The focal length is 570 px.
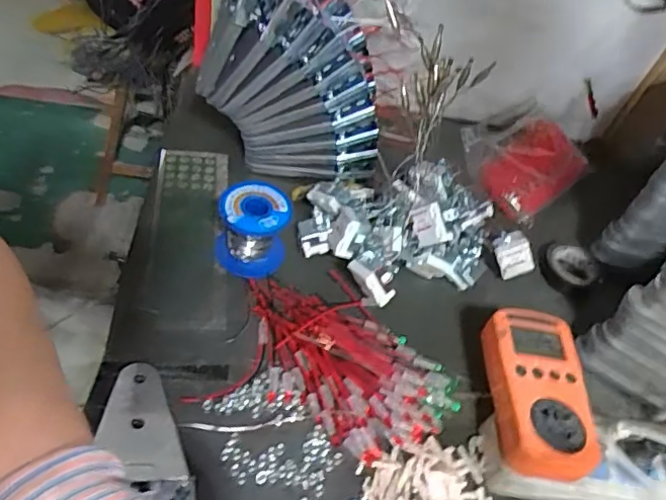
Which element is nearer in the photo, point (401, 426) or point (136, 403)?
point (136, 403)

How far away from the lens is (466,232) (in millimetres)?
563

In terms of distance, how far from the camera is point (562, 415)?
0.41m

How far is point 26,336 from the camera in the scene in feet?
0.98

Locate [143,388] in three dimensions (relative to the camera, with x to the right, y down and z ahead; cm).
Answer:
(-13.7, 10.0, 41.0)

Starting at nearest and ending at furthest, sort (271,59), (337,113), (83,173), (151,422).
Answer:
(151,422)
(271,59)
(337,113)
(83,173)

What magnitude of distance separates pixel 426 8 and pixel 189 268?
0.40 m

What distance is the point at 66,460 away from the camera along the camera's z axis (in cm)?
24.8

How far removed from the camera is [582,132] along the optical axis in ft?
2.56

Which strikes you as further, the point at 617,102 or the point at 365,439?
the point at 617,102

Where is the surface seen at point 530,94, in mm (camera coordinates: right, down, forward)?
(256, -201, 735)

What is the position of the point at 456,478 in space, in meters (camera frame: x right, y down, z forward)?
(0.093, 0.171, 0.424)

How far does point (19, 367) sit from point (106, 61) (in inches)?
39.00

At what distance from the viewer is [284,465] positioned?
16.09 inches

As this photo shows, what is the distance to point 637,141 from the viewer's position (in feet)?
2.53

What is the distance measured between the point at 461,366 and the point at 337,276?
0.14 metres

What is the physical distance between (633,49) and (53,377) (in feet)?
2.31

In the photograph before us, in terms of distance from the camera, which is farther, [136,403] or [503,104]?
[503,104]

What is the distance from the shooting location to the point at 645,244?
571 millimetres

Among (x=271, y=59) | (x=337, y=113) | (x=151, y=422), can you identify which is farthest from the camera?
(x=337, y=113)

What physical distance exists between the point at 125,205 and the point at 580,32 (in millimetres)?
1231

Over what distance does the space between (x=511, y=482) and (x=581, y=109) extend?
0.52 m

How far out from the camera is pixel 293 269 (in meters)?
0.53
